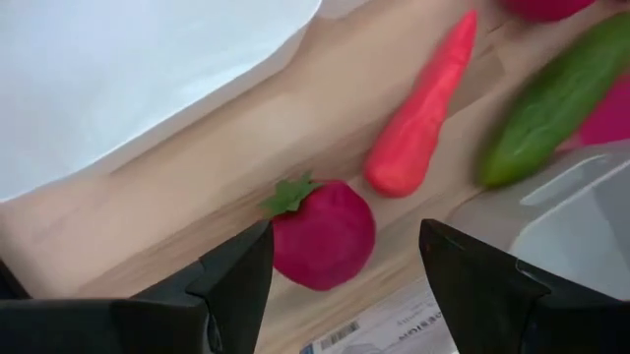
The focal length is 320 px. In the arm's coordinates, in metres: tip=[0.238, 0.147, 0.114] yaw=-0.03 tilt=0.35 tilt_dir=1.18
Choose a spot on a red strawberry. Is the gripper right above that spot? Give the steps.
Red strawberry: at (324, 234)
Spot straight below the gripper: (322, 213)
Offset right in the image ≈ 0.001 m
Offset up in the image ≈ -0.011 m
Image right, in the arm's axes = (cos(yaw), sin(yaw)) = (cos(-0.03), sin(-0.03)) = (1.000, -0.030)
Image up, in the arm's axes = (-sin(yaw), cos(yaw)) = (0.030, 1.000)
Move = offset right × image right + offset up × image up = 0.001 × (1.000, -0.030) + (-0.011) × (0.030, 1.000) = (0.001, -0.011) m
Goal = tip + move = (0.238, 0.147) + (0.001, -0.011) = (0.239, 0.136) m
Distance to move = √(0.001² + (-0.011)²) = 0.011 m
Lined up (within 0.02 m)? 0.011 < 0.02, so yes
